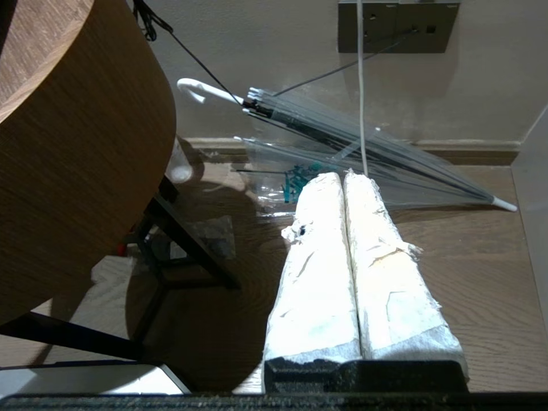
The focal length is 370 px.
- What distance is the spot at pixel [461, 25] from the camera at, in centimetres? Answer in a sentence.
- The camera is separated from the spot at pixel [461, 25] by 52.8 centimetres.
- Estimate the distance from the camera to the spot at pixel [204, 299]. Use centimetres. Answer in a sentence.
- From where the picture was taken, the spot at pixel [204, 299] is about 77.1 centimetres away.
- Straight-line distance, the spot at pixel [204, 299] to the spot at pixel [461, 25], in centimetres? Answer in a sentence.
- A string stretched from the spot at pixel [204, 299] to the spot at pixel [461, 25] would measure 67.5 centimetres.
